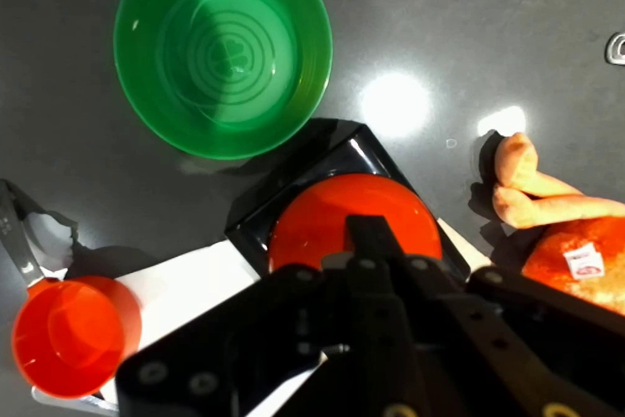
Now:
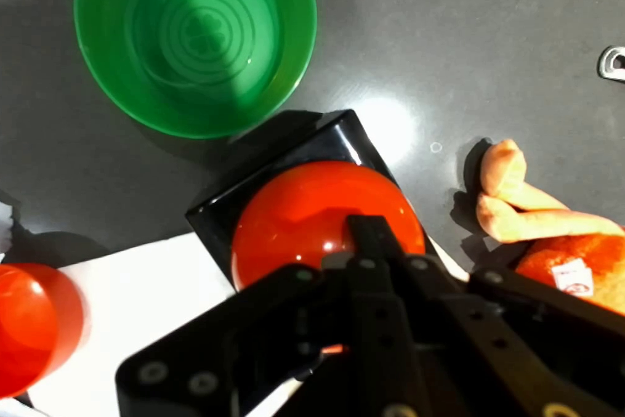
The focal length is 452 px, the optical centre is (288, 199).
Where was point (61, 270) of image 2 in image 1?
[118, 280]
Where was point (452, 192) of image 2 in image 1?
[469, 183]
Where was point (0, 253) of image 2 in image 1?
[64, 268]
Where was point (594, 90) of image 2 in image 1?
[602, 76]
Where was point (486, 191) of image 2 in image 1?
[501, 183]
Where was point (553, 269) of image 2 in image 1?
[566, 254]
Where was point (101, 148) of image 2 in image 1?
[143, 169]
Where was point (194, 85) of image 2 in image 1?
[223, 106]
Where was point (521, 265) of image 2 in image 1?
[537, 248]
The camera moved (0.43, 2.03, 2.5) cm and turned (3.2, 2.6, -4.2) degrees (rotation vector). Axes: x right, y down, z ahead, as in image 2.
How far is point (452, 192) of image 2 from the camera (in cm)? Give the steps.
Same point in image 1: (469, 183)
Lens distortion: small
Without the rotation = (469, 183) rotated by (-3.2, -2.6, 4.2) degrees = (445, 221)
Parallax in y = 221 − 192 = 29 px
Pixels from centre = 221 − 199 = 22 px
Depth = (focal length × move down − pixels from centre × move ahead) / parallax = (452 × 2.03 − 22 × 2.5) / 29 = (917.56 − 55) / 29 = 862.56 / 29 = 29.7 cm
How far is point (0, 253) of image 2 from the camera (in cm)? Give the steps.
Same point in image 1: (64, 268)
Lens distortion: small
Without the rotation = (64, 268) rotated by (-3.2, -2.6, 4.2) degrees = (30, 278)
Parallax in x = 30 − 0 = 30 px
Pixels from centre = 30 − 288 = -258 px
Depth = (focal length × move right − pixels from centre × move ahead) / parallax = (452 × 0.43 − (-258) × 2.5) / 30 = (194.36 − (-645)) / 30 = 839.36 / 30 = 28.0 cm
